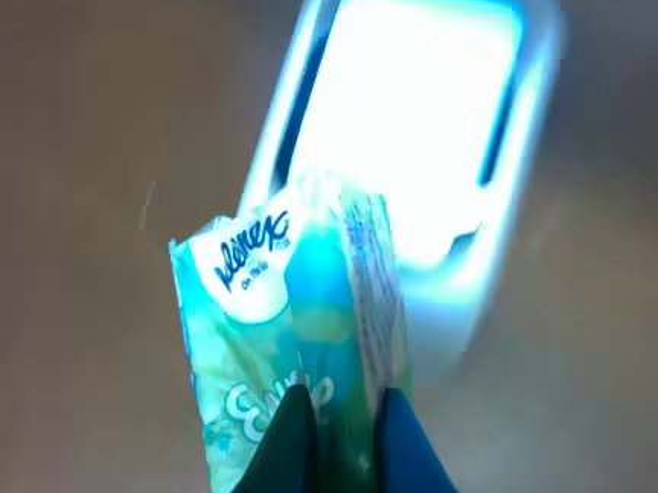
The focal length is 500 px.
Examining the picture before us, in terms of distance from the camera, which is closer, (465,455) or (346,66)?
(346,66)

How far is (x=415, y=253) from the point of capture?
160 mm

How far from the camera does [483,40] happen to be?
6.29 inches

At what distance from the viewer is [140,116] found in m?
0.269

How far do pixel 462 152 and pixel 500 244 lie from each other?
0.267ft

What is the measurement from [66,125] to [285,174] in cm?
16.8

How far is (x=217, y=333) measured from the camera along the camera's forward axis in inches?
4.07

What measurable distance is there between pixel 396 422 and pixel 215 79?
244mm

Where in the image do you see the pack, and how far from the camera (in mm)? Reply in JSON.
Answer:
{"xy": [284, 327], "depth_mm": 95}

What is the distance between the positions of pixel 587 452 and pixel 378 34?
0.177 m

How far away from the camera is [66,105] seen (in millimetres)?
275

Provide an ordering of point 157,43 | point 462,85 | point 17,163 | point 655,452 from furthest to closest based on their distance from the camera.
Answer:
point 157,43, point 17,163, point 655,452, point 462,85

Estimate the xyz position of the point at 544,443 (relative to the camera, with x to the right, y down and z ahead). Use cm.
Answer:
(8.5, 7.8, 19.1)

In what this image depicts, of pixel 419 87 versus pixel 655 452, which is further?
pixel 655 452

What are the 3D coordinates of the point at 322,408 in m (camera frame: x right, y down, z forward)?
(-0.001, 0.027, 0.082)

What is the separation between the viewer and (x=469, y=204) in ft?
0.521

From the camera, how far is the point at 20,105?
0.277 m

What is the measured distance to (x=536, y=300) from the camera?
0.700ft
